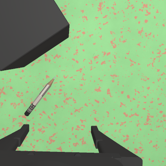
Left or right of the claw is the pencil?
left
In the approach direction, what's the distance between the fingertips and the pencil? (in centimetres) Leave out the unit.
7.3
